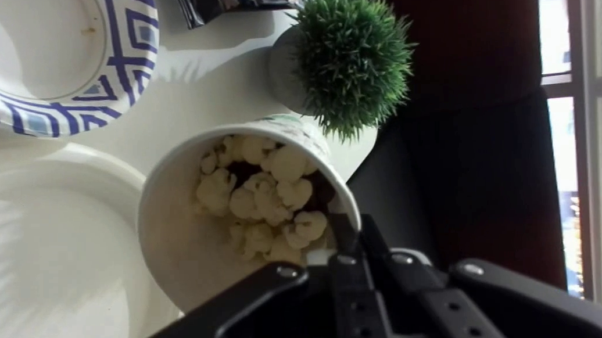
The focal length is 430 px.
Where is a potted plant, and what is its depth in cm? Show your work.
Position in the image: (340, 56)
Opposite edges: (310, 115), (387, 3)
Apparent span = √((387 − 310)² + (115 − 3)²) = 136 px
Physical span ≈ 11.9 cm
Depth = focal length × physical span / apparent span = 430 × 11.9 / 136 = 37.6 cm
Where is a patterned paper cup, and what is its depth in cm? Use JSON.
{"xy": [195, 265], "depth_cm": 19.8}
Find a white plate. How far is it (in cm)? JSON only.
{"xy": [40, 47], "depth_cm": 27.7}
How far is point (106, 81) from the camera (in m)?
0.30
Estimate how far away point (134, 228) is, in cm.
33.4
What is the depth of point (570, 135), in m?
1.20
